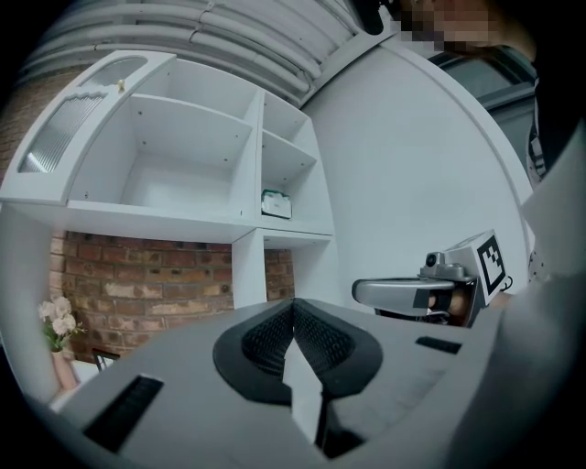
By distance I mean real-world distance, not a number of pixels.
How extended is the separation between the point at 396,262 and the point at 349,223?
1.061 ft

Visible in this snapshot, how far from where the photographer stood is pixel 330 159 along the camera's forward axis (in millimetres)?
874

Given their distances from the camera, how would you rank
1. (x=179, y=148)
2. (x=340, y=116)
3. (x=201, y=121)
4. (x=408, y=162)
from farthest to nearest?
(x=340, y=116)
(x=408, y=162)
(x=179, y=148)
(x=201, y=121)

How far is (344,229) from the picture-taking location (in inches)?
30.76

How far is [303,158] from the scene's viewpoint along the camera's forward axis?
1.667 ft

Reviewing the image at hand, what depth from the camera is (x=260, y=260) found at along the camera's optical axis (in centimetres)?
29.3

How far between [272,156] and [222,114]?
0.747ft

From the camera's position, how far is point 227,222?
258 mm

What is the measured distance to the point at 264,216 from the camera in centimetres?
31.5

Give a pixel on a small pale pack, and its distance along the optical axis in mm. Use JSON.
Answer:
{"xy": [276, 204], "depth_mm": 340}

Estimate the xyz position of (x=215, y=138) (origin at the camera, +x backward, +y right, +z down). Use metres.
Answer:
(-0.360, -0.251, -0.308)

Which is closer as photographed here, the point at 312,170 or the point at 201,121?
the point at 201,121

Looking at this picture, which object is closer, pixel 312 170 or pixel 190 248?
pixel 190 248

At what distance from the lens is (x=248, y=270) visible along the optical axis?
12.66 inches

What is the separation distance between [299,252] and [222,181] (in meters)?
0.428

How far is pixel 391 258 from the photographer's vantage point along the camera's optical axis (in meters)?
0.571

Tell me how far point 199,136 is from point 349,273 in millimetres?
911

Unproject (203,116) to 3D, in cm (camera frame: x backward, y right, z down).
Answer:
(-27.5, -24.9, -32.7)
